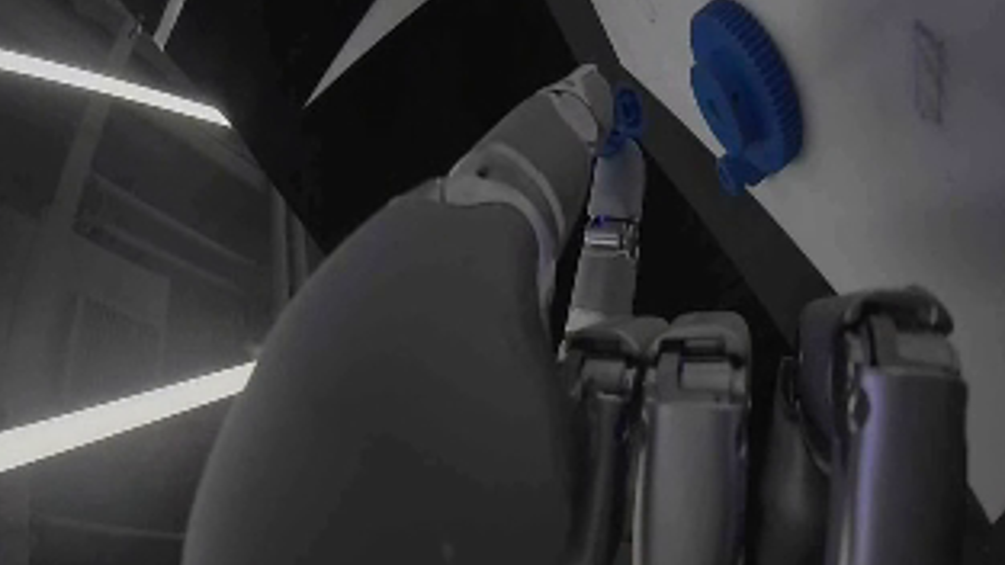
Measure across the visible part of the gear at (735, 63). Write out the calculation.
Physical size ~ 6.0 cm
Edges: (715, 2), (773, 175)
Size in pixels = sqrt((773 - 715)**2 + (175 - 2)**2) = 182 px
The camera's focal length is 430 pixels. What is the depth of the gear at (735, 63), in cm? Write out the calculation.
Depth = focal length * physical size / size in pixels = 430 * 6.0 / 182 = 14.2 cm
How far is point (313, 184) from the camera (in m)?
1.42
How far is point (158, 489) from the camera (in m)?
1.41
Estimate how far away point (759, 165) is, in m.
0.16
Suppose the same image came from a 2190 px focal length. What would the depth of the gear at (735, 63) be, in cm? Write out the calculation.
Depth = focal length * physical size / size in pixels = 2190 * 6.0 / 182 = 72.2 cm
